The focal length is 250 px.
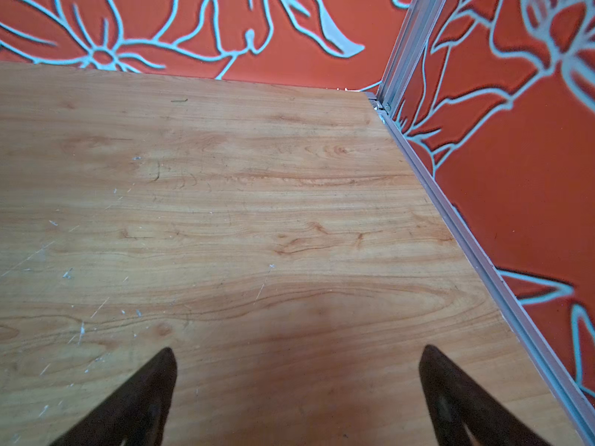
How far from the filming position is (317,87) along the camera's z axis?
44.6 centimetres

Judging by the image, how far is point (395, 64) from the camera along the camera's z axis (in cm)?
42.7

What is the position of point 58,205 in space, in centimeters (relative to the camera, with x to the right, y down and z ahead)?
(-19.6, -1.3, 20.6)

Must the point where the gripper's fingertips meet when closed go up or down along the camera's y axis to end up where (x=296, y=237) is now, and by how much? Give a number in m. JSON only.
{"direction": "up", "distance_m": 0.037}

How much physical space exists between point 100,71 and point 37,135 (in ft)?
0.462

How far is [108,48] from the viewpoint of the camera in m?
0.354

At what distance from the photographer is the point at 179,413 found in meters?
0.140

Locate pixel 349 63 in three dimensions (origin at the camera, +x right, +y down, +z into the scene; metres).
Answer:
(0.090, -0.258, 0.426)

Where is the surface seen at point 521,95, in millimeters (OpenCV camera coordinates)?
(244, -129, 266)

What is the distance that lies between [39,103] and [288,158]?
0.283 m

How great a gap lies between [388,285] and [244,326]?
0.120 m

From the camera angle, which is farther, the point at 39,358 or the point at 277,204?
the point at 277,204

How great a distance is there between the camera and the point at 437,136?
382 mm

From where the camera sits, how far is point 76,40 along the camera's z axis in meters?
0.342

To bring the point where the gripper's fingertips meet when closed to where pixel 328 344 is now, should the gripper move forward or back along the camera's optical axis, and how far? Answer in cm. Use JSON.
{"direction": "forward", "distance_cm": 7.8}

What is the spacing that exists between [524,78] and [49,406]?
18.14 inches

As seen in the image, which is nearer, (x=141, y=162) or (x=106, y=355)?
(x=106, y=355)

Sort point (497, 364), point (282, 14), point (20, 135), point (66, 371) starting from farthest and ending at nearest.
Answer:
point (282, 14)
point (20, 135)
point (497, 364)
point (66, 371)

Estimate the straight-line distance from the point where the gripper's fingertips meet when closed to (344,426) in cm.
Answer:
8.6

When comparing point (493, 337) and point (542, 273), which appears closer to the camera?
point (493, 337)

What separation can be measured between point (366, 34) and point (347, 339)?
431 millimetres

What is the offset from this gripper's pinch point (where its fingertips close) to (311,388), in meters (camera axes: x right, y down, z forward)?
(0.007, 0.047, 0.061)

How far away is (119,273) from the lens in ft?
0.593

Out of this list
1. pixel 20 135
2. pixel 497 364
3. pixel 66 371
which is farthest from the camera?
pixel 20 135

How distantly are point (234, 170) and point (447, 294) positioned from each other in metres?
0.229

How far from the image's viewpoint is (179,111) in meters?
0.311

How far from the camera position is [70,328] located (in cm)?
15.6
